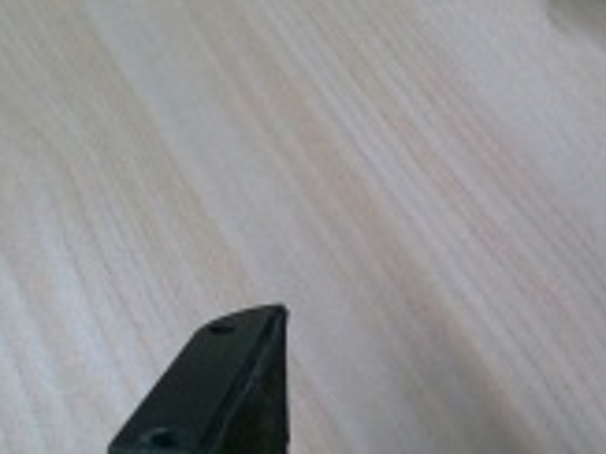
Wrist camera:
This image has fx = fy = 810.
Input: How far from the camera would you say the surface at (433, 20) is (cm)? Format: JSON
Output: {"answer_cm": 17.0}
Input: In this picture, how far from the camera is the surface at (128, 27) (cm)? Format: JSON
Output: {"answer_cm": 18.9}
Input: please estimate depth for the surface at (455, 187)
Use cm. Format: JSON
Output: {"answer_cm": 15.4}
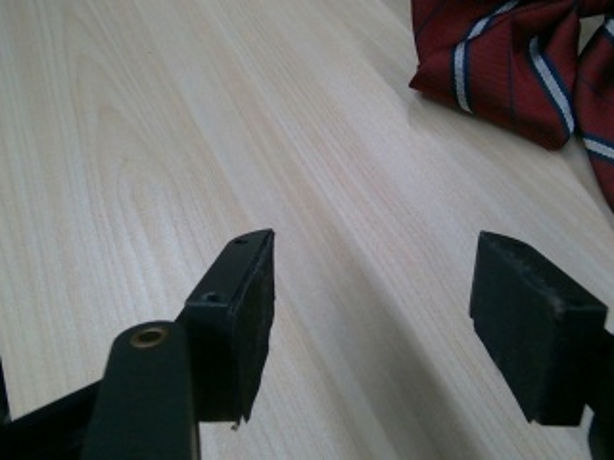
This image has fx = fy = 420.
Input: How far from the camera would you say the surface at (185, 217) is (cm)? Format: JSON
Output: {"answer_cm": 17.7}
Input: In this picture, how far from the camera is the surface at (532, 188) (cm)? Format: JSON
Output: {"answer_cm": 15.5}
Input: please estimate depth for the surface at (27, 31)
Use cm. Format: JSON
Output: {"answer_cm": 24.6}
